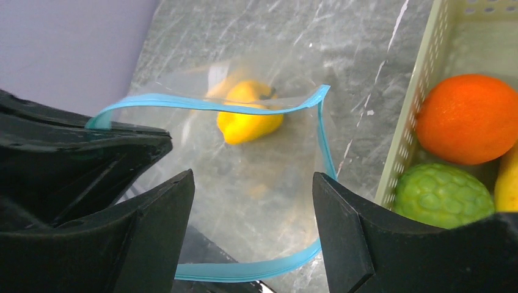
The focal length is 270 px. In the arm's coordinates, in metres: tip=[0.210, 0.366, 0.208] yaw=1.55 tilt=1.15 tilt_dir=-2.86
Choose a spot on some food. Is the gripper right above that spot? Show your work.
Food: at (466, 129)
Spot straight below the gripper: (352, 187)
Offset right in the picture ≈ 0.109 m
Offset up in the picture ≈ 0.040 m
Picture right, in the arm's axes = (cos(yaw), sin(yaw)) = (cos(1.55), sin(1.55)) = (0.021, 1.000)
Picture up, in the arm's axes = (-sin(yaw), cos(yaw)) = (-1.000, 0.021)
Move = offset right * picture right + offset up * picture up = 0.109 * (0.021, 1.000) + 0.040 * (-1.000, 0.021) = (-0.038, 0.110) m
New position = tip + move = (0.210, 0.366) + (-0.038, 0.110) = (0.172, 0.476) m
Length of the move = sqrt((-0.038)^2 + 0.110^2) = 0.116 m
Lined up (within 0.02 m)? 0.116 >= 0.02, so no
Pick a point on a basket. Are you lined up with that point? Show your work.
Basket: at (470, 39)
Spot straight below the gripper: (352, 187)
Offset right in the picture ≈ 0.128 m
Offset up in the picture ≈ 0.147 m
Picture right, in the arm's axes = (cos(yaw), sin(yaw)) = (cos(1.55), sin(1.55)) = (0.021, 1.000)
Picture up, in the arm's axes = (-sin(yaw), cos(yaw)) = (-1.000, 0.021)
Move = offset right * picture right + offset up * picture up = 0.128 * (0.021, 1.000) + 0.147 * (-1.000, 0.021) = (-0.144, 0.131) m
New position = tip + move = (0.210, 0.366) + (-0.144, 0.131) = (0.066, 0.497) m
Length of the move = sqrt((-0.144)^2 + 0.131^2) = 0.195 m
Lined up (within 0.02 m)? 0.195 >= 0.02, so no
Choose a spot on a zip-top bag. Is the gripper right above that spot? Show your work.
Zip-top bag: at (275, 141)
Spot straight below the gripper: (352, 187)
Offset right in the picture ≈ -0.100 m
Offset up in the picture ≈ 0.065 m
Picture right, in the arm's axes = (cos(yaw), sin(yaw)) = (cos(1.55), sin(1.55)) = (0.021, 1.000)
Picture up, in the arm's axes = (-sin(yaw), cos(yaw)) = (-1.000, 0.021)
Move = offset right * picture right + offset up * picture up = -0.100 * (0.021, 1.000) + 0.065 * (-1.000, 0.021) = (-0.067, -0.099) m
New position = tip + move = (0.210, 0.366) + (-0.067, -0.099) = (0.143, 0.267) m
Length of the move = sqrt((-0.067)^2 + (-0.099)^2) = 0.120 m
Lined up (within 0.02 m)? 0.120 >= 0.02, so no
